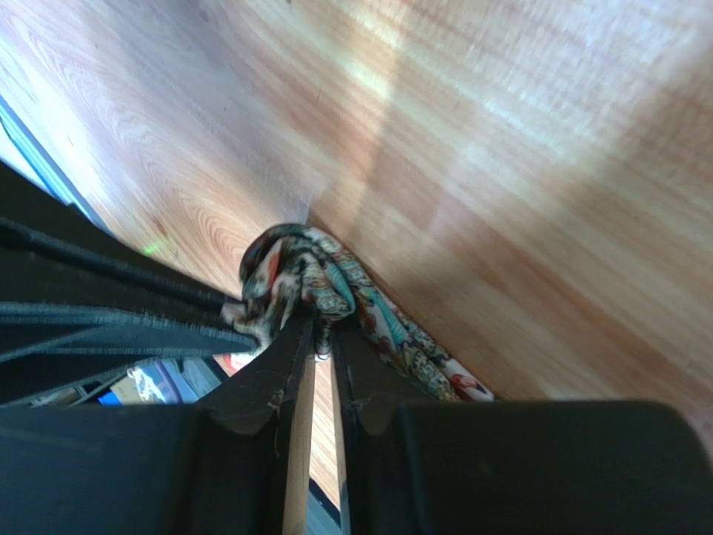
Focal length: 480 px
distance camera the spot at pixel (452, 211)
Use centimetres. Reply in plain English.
I'd estimate 9.6 centimetres.
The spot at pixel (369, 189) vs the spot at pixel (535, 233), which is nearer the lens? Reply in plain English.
The spot at pixel (535, 233) is closest.
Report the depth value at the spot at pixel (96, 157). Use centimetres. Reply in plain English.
29.6 centimetres, roughly.
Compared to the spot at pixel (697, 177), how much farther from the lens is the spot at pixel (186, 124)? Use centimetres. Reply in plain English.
10.5 centimetres more distance.
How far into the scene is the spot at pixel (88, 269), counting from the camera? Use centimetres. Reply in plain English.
Estimated at 10.7 centimetres.
